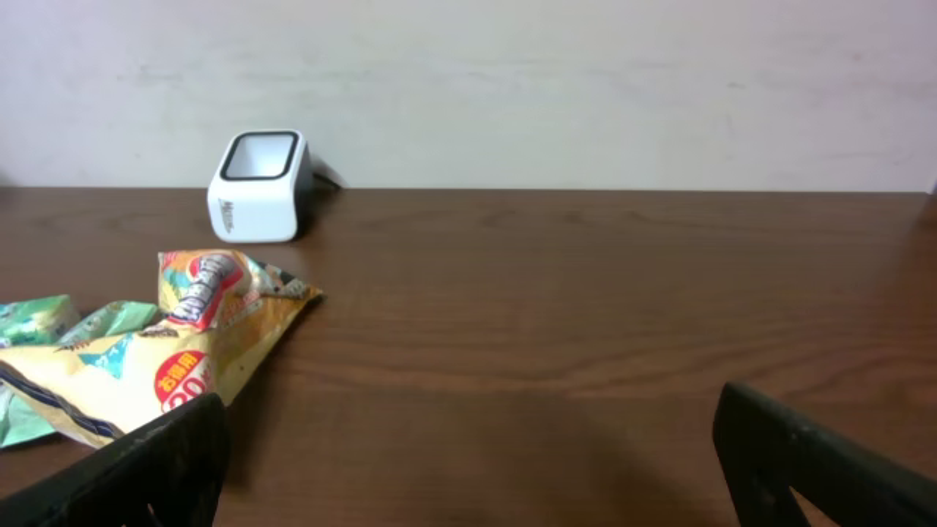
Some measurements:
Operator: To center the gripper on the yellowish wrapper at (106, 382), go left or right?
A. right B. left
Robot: B. left
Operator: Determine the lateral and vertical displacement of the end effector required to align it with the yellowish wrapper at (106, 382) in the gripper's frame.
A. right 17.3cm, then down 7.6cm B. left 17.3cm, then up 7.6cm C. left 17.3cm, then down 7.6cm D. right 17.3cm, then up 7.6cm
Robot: C. left 17.3cm, then down 7.6cm
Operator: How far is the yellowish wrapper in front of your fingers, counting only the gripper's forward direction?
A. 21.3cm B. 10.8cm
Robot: B. 10.8cm
